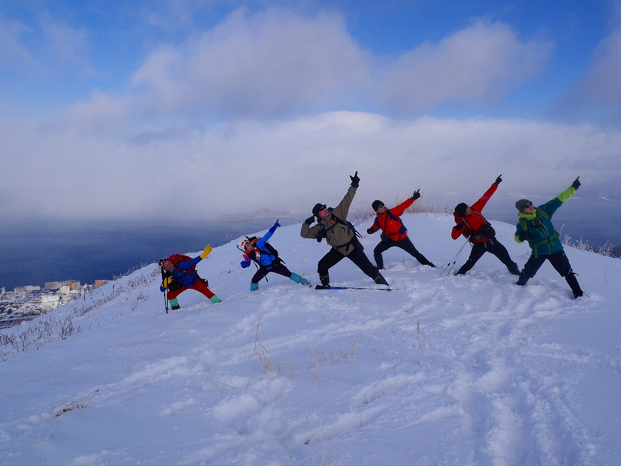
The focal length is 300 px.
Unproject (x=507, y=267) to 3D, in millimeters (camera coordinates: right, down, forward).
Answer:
(4616, 801, 6961)

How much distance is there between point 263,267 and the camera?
300 inches

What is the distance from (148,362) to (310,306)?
2.96m

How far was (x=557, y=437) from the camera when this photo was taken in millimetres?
2463

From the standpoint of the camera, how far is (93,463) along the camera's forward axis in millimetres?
2342

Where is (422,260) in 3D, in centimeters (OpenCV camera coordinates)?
(309, 74, 817)

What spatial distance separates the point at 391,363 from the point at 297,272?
6.09 meters

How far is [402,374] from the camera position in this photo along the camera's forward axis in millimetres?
3467

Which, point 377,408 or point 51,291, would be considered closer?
point 377,408

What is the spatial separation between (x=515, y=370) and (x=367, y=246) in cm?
840

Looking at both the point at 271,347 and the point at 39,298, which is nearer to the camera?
the point at 271,347

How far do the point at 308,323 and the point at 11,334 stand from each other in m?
11.9

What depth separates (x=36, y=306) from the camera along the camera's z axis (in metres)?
16.6

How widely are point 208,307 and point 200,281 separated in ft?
3.22

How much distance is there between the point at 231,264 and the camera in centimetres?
1375

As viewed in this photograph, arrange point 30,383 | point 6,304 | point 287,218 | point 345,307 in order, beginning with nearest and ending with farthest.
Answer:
1. point 30,383
2. point 345,307
3. point 6,304
4. point 287,218

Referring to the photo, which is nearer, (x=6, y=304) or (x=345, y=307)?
(x=345, y=307)

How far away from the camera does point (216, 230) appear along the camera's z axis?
50.2 meters

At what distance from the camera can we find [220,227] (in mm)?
54562

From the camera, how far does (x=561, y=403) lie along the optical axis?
9.22ft

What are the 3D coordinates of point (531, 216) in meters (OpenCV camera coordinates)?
(4.35, -0.33, 5.86)

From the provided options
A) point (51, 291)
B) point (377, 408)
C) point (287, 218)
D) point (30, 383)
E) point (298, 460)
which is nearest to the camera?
point (298, 460)

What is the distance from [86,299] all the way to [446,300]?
16166mm
